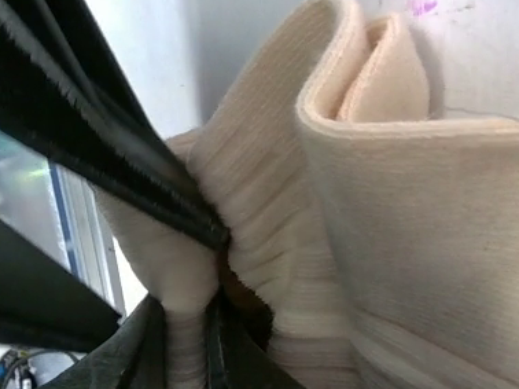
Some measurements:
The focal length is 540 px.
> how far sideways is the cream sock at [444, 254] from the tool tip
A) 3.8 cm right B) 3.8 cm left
A) 3.8 cm right
